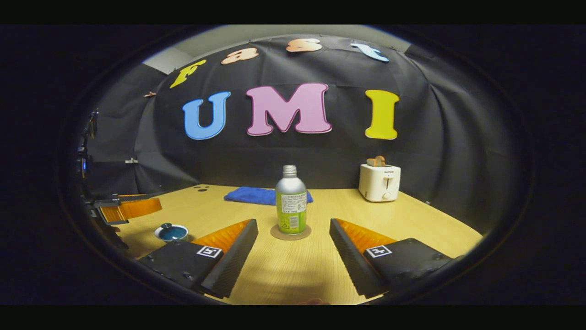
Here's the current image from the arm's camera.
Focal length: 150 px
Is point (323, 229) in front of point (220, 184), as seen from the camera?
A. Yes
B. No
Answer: A.
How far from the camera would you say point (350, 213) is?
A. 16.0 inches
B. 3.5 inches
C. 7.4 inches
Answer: A.
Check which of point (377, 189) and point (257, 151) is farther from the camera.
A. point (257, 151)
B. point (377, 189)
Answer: A.
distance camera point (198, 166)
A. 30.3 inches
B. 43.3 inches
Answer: A.
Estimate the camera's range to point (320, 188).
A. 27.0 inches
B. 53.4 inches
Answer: A.
